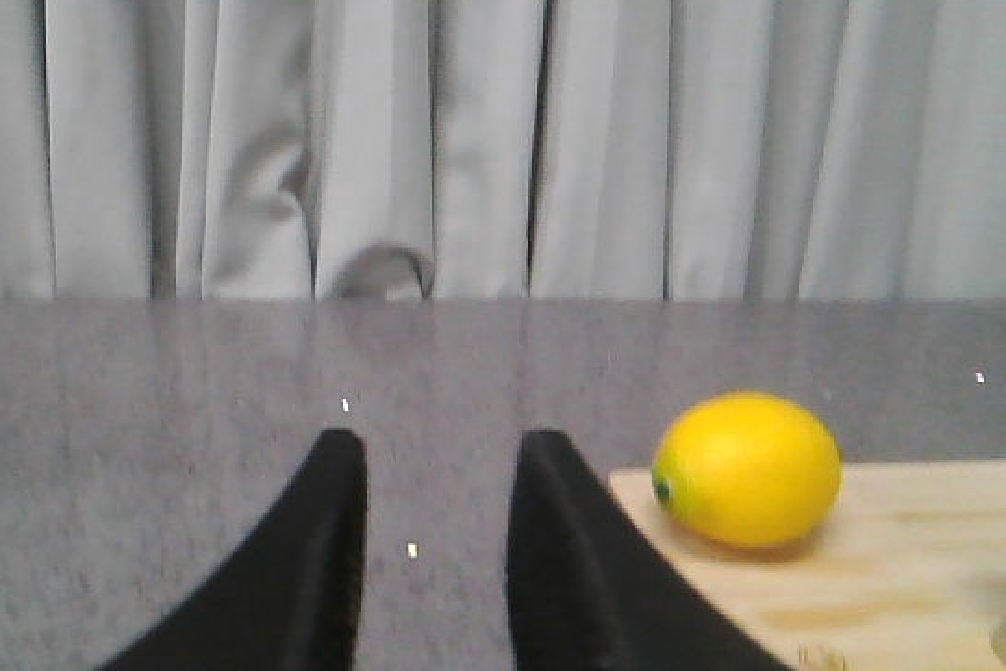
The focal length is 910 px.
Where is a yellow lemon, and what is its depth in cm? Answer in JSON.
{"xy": [745, 466], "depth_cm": 38.5}
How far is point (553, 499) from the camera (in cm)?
9.3
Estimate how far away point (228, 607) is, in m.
0.074
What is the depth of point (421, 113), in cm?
72.4
